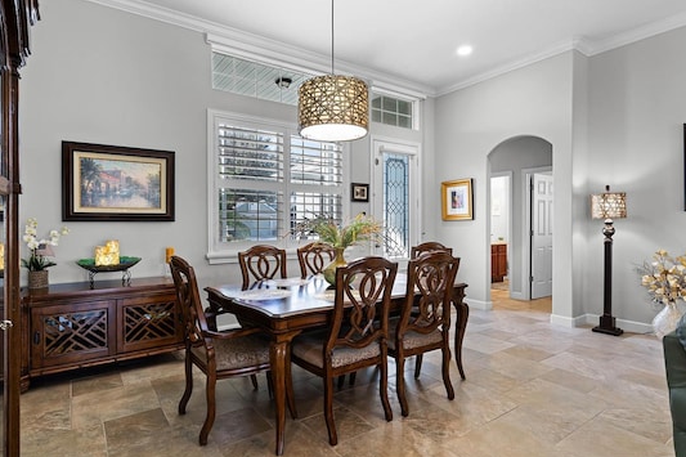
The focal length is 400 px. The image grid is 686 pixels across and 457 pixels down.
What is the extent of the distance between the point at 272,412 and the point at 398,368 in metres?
0.86

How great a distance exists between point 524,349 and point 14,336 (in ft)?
12.9

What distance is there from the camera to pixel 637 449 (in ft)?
7.14

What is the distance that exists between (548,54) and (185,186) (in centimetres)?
442

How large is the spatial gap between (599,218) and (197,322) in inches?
174

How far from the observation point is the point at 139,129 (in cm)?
372

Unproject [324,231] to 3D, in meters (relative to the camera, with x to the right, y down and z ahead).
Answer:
(-0.14, 0.02, 2.93)

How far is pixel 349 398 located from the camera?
9.10 ft

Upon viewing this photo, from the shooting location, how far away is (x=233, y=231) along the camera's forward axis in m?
4.29

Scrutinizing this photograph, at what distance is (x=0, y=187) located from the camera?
105 centimetres

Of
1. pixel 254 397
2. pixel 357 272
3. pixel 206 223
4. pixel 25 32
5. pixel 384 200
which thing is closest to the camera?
pixel 25 32

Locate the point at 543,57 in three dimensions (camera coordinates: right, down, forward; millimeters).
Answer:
(2394, -2047, 4941)

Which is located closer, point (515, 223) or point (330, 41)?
point (330, 41)

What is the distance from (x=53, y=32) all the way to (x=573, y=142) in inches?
208

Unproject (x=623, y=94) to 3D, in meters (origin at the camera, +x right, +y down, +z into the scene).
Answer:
(3.12, -1.49, 4.64)

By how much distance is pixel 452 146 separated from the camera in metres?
6.07

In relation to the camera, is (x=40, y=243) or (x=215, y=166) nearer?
(x=40, y=243)

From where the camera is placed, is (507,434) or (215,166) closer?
(507,434)

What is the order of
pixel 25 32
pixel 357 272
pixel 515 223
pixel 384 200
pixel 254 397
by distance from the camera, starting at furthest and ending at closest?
pixel 515 223 → pixel 384 200 → pixel 254 397 → pixel 357 272 → pixel 25 32

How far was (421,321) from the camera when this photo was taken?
273cm

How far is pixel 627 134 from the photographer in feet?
15.2

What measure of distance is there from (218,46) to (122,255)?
92.4 inches

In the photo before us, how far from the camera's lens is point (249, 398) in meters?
2.75
